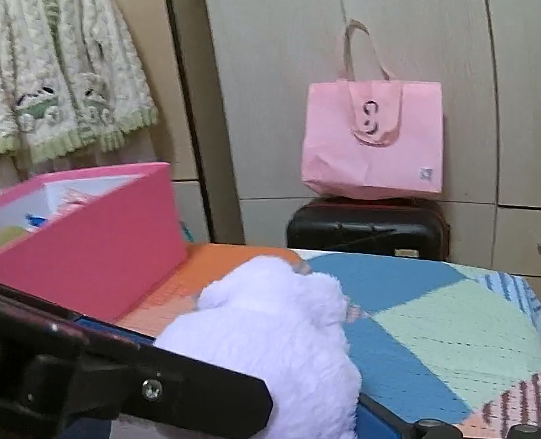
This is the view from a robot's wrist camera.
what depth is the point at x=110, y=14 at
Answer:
Seen from the camera, the point at x=110, y=14 lies at a depth of 1135 millimetres.
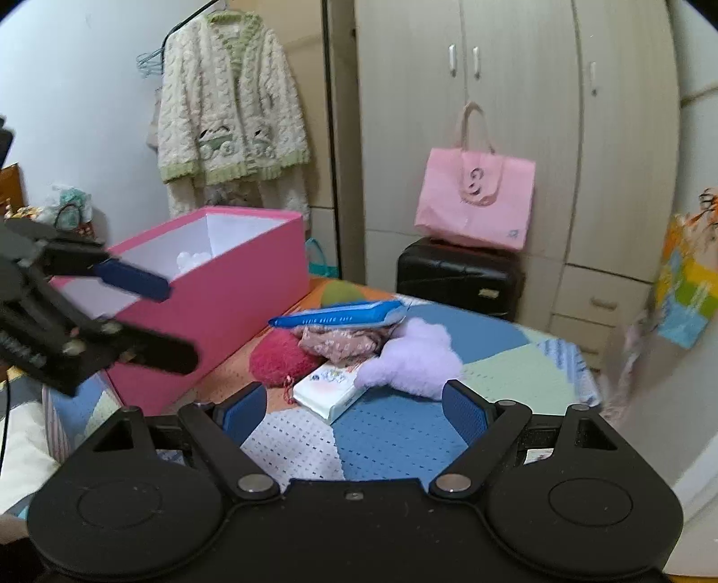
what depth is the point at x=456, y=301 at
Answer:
Seen from the camera, the point at x=456, y=301 lies at a depth of 888 millimetres.
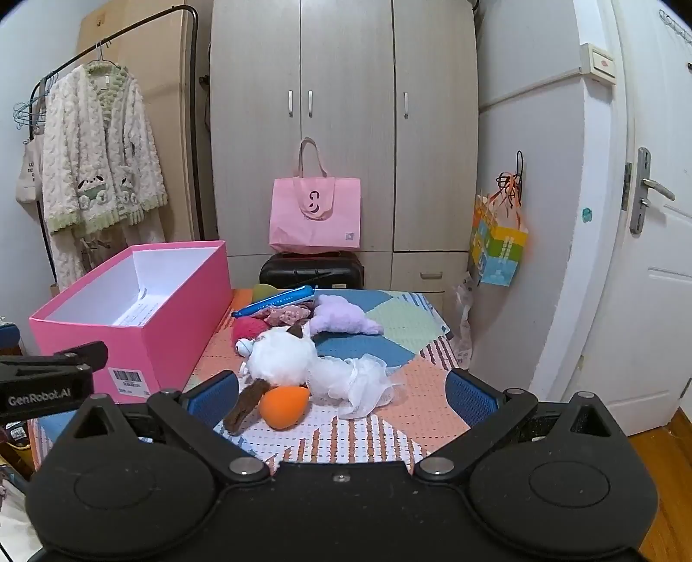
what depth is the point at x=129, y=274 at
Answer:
Seen from the camera, the point at x=129, y=274 lies at a depth of 512 millimetres.
